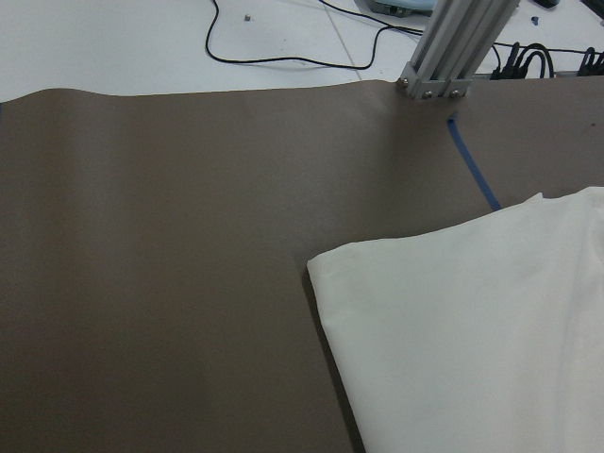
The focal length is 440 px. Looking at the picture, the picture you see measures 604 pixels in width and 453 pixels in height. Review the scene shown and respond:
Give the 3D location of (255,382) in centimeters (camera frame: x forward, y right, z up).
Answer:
(27.0, -2.9, -9.5)

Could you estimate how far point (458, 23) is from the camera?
14.91 inches

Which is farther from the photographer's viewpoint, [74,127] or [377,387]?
[74,127]

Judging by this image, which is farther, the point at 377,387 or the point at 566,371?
the point at 566,371

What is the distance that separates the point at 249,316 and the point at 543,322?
222 millimetres

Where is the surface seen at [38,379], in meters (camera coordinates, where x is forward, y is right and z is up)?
(0.249, -0.150, -0.086)

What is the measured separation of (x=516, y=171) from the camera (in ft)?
1.380

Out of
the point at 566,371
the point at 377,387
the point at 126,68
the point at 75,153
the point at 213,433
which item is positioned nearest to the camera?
the point at 213,433

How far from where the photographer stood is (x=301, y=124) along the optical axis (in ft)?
1.313

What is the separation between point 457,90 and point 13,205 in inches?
15.96

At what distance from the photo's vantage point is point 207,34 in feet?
2.003

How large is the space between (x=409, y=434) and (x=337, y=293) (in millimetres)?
100

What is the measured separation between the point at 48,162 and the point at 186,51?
319 mm

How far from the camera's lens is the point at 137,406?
25.1 centimetres

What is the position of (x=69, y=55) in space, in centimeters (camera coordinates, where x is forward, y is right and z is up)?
(53.9, -28.7, 21.4)

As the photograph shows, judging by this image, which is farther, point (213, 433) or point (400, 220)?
point (400, 220)

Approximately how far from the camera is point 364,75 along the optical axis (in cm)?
62.9

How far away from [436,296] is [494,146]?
192 mm

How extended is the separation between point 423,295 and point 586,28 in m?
0.802

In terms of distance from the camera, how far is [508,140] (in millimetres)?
444

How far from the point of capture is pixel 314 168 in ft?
1.227

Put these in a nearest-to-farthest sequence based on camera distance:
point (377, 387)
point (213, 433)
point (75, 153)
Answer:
point (213, 433), point (377, 387), point (75, 153)

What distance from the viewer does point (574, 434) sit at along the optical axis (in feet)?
0.945
